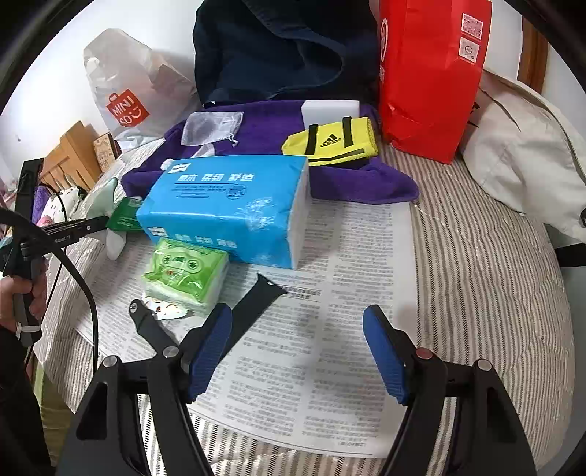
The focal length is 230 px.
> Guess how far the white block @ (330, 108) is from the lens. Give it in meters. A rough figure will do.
I'd estimate 0.27 meters.
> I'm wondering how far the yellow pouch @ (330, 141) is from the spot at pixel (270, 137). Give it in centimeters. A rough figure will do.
Around 12 centimeters, point to point.
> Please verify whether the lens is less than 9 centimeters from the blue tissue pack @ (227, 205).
No
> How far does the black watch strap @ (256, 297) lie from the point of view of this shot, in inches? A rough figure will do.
It's about 7 inches away.
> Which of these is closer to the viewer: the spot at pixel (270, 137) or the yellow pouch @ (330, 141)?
The yellow pouch @ (330, 141) is closer.
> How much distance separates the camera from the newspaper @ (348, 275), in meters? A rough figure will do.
It's roughly 0.19 meters from the lens.
